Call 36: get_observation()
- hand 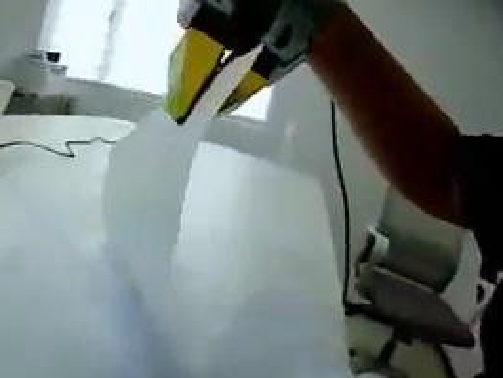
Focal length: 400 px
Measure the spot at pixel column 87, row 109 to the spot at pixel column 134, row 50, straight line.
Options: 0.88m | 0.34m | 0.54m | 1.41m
0.54m
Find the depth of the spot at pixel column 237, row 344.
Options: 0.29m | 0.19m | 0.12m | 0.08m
0.29m
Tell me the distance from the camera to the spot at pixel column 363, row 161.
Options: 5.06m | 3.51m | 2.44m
2.44m
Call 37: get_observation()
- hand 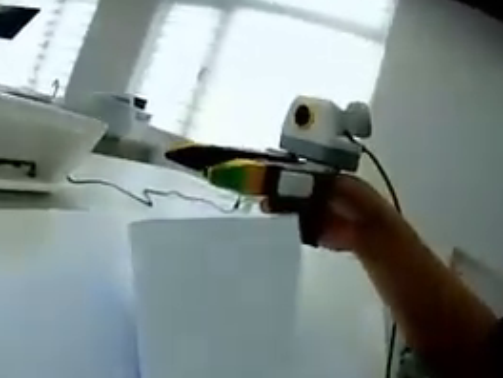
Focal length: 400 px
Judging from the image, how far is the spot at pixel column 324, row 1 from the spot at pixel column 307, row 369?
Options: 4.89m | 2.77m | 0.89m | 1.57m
2.77m
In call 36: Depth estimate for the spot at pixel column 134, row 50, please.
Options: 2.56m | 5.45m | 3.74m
2.56m
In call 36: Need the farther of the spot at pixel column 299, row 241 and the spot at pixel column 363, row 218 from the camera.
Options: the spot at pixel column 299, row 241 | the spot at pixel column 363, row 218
the spot at pixel column 363, row 218
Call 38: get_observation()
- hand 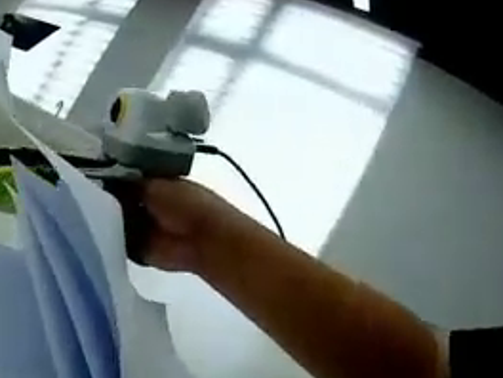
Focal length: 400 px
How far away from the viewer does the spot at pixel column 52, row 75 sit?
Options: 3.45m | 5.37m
3.45m
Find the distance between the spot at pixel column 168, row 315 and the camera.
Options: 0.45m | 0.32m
0.45m
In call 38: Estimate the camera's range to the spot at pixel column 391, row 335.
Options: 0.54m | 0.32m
0.32m
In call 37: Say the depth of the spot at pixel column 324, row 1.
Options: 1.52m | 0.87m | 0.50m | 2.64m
2.64m
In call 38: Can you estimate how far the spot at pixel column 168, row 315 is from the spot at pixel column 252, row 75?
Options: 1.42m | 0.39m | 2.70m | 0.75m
2.70m
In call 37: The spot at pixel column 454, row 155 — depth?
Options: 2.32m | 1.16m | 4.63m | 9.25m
2.32m
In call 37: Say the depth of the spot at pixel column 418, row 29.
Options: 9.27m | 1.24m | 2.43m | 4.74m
2.43m
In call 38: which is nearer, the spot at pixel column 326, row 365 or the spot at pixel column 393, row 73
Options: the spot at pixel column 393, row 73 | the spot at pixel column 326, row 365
the spot at pixel column 326, row 365
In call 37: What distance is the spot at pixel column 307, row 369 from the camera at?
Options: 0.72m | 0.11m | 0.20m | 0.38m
0.38m
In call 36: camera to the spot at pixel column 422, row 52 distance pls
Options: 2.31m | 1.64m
2.31m
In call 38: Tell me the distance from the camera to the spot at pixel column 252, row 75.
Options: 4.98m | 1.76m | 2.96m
2.96m
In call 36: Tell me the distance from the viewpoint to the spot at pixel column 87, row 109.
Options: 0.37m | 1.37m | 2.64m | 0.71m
2.64m
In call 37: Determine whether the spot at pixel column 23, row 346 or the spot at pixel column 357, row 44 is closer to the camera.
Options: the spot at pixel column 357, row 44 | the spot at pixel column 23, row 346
the spot at pixel column 23, row 346
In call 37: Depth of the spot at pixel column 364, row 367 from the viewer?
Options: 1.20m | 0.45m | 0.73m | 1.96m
0.45m
